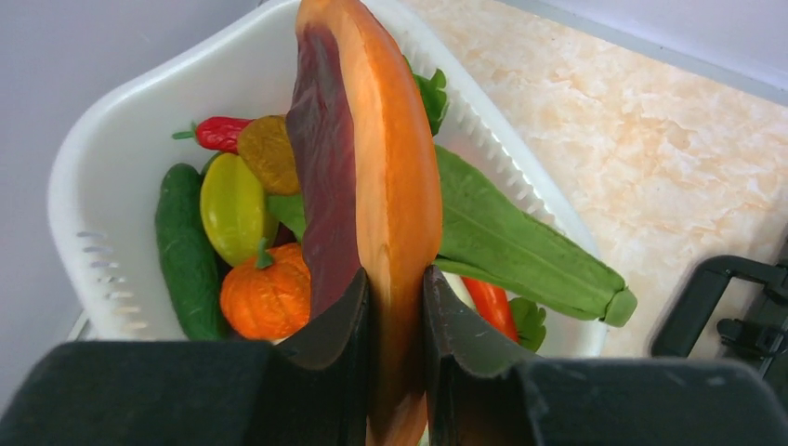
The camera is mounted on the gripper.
If the hand sits mid-frame, which side of it, right or left, has more room to spare because of the cucumber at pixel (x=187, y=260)? right
Suppose two grippers wait at opposite side edges of the image. Which one, left or right, has the shorter reach to the cucumber? left
